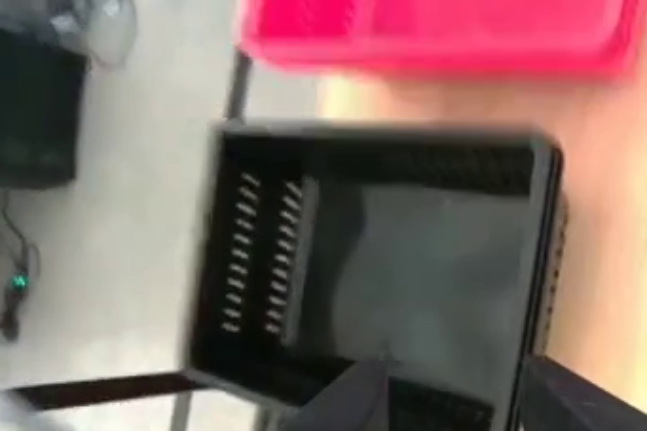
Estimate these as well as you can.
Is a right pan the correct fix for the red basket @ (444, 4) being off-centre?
Yes
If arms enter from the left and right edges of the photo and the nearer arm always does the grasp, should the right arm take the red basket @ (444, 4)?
Yes
